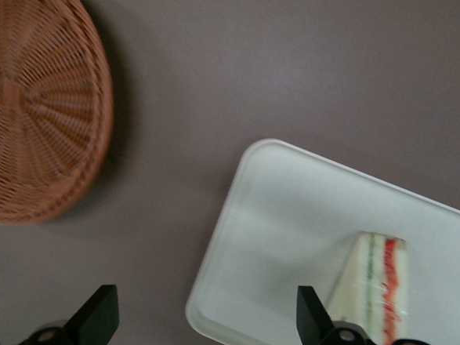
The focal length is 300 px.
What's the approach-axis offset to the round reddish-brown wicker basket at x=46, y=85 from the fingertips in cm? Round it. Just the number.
21

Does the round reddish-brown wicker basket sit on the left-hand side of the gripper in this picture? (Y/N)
Y

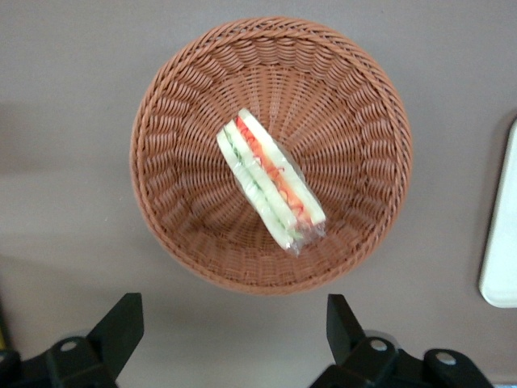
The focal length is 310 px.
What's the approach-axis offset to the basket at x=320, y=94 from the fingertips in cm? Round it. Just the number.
20

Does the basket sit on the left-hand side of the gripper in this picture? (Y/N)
N

